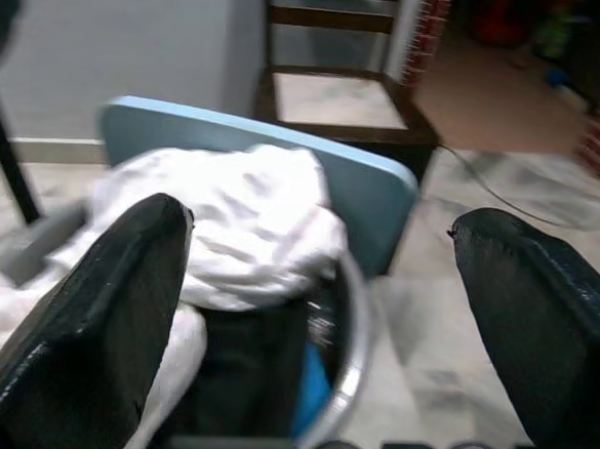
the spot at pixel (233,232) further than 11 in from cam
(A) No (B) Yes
(B)
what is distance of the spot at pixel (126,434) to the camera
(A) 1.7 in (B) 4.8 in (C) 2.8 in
(C)
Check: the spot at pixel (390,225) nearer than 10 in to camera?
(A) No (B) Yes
(A)
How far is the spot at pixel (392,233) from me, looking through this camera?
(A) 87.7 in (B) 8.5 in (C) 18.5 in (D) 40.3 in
(C)
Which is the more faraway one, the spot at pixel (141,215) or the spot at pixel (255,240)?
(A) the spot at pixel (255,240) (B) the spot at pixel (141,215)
(A)
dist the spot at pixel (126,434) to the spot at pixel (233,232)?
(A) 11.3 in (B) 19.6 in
(A)
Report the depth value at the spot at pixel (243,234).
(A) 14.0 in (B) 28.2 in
(A)
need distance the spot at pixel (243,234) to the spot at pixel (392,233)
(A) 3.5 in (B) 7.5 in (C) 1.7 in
(B)
